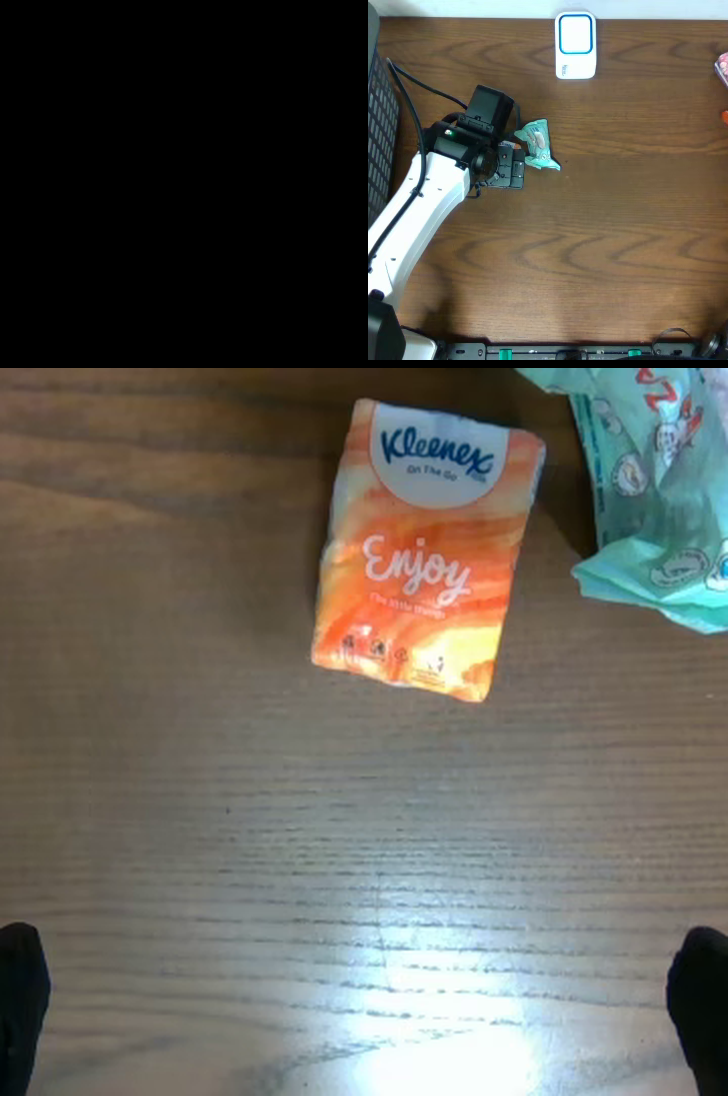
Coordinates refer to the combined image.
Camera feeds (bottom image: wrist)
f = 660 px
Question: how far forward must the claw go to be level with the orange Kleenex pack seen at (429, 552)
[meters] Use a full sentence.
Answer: To be level with the orange Kleenex pack seen at (429, 552), the gripper must still advance 0.108 metres.

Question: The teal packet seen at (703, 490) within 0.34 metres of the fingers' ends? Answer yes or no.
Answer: yes

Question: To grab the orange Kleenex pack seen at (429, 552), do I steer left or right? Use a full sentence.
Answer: For alignment with the orange Kleenex pack seen at (429, 552), the direction of travel is right.

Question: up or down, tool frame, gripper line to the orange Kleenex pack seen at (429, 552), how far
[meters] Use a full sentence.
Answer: From the hand camera's perspective, the orange Kleenex pack seen at (429, 552) is offset from the gripper centerline by 0.038 metres up.

